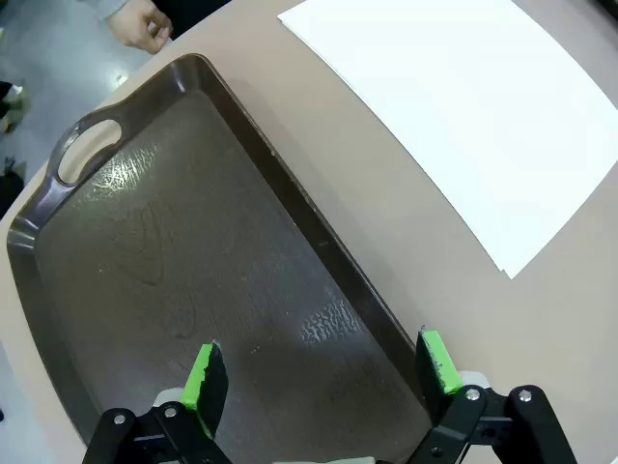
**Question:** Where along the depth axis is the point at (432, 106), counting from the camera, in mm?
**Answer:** ~254 mm

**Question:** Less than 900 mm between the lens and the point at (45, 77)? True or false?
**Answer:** false

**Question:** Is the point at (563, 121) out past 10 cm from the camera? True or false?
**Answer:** true

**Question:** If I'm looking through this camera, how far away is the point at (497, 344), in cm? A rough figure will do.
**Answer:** ~22 cm

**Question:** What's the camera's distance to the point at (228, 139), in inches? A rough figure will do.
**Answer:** ~11 in

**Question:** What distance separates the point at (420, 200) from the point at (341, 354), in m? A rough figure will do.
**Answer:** ~0.12 m

